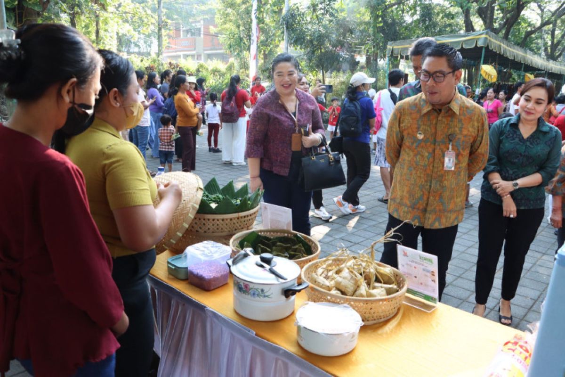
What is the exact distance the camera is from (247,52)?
93.8 feet

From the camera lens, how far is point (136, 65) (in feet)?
66.9

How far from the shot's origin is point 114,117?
4.36ft

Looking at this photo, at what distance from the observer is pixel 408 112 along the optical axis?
6.94ft

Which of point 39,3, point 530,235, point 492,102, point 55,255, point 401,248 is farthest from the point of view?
point 492,102

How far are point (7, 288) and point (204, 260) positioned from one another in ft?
2.68

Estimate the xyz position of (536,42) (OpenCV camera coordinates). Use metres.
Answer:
(15.66, -8.98, 25.17)

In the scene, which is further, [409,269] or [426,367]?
[409,269]

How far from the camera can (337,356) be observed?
4.19ft

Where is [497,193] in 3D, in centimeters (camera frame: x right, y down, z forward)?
(130, 3, 247)

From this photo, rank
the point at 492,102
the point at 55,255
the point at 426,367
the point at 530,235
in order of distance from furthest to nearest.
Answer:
1. the point at 492,102
2. the point at 530,235
3. the point at 426,367
4. the point at 55,255

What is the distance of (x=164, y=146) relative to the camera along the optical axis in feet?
21.2

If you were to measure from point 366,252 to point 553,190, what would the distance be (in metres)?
1.48

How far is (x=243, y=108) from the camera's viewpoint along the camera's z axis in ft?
25.8

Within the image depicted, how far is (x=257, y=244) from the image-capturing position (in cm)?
187

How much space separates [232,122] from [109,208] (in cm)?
662

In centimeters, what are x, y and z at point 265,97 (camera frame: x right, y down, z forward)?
(-11, -60, 269)

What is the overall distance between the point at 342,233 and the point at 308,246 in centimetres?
267

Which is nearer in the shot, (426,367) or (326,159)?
(426,367)

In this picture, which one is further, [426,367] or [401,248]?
[401,248]

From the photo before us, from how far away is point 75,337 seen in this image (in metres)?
1.03

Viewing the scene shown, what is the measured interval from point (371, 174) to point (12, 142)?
6.93m

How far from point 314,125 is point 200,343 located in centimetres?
173
